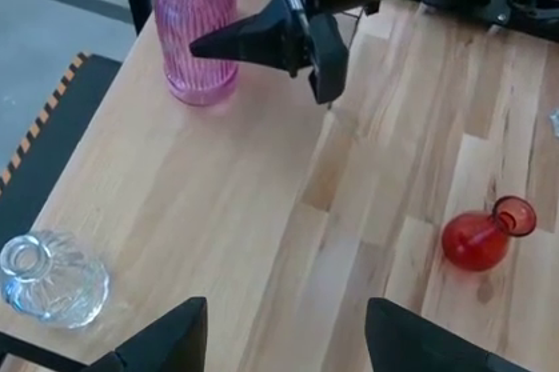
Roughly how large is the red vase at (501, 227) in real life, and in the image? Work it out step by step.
Real span ~ 10.2 cm
Edges: (446, 255), (534, 211)
Span in pixels = sqrt((534 - 446)**2 + (255 - 211)**2) = 98 px
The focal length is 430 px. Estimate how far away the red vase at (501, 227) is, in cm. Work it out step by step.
Depth = focal length * real span / span in pixels = 430 * 10.2 / 98 = 44.8 cm
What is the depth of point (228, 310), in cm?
33.4
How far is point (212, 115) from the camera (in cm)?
39.2
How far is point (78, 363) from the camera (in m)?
0.299
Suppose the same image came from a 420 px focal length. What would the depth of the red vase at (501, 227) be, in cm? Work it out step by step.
Depth = focal length * real span / span in pixels = 420 * 10.2 / 98 = 43.7 cm
